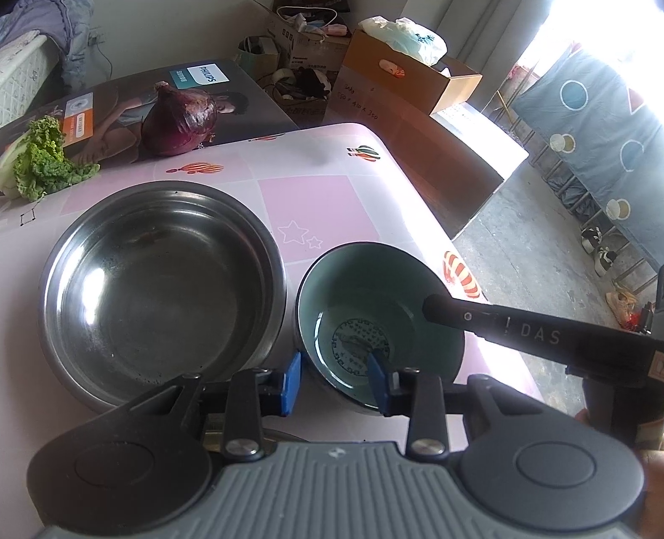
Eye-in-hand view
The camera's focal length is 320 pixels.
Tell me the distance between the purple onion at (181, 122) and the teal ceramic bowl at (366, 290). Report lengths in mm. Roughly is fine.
approximately 293 millimeters

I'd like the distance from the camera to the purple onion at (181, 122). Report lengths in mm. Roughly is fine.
approximately 308 millimeters

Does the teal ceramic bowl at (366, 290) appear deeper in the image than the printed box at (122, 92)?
no

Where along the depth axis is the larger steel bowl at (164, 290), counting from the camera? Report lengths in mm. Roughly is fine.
approximately 205 millimeters

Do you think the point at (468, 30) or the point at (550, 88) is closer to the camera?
the point at (468, 30)

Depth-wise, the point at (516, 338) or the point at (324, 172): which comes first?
the point at (516, 338)

